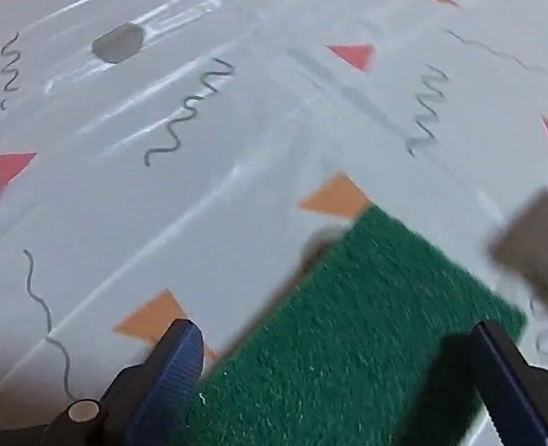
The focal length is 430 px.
Q: How far back from the lens is pixel (72,391)? I need it in inches.
A: About 5.1in from the camera.
Q: Is pixel (57,368) in excess of 10in from the lens? Yes or no?
A: No
Q: In this photo, does pixel (519,302) lie less than 2in from the point the shot was taken from? Yes or no?
A: No
